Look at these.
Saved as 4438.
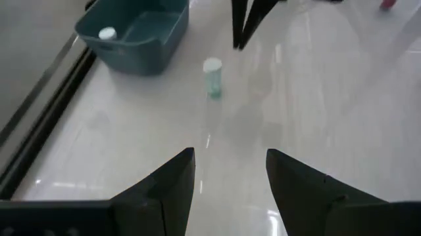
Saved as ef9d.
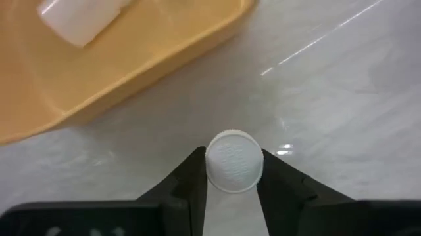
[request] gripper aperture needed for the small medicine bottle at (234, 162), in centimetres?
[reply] About 2.4 cm.
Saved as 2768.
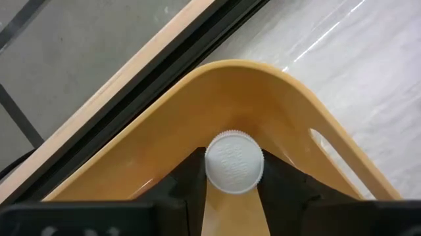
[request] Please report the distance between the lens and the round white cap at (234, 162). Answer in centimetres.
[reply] 8.9 cm.
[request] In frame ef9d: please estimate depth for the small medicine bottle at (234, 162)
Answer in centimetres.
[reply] Its depth is about 9.0 cm.
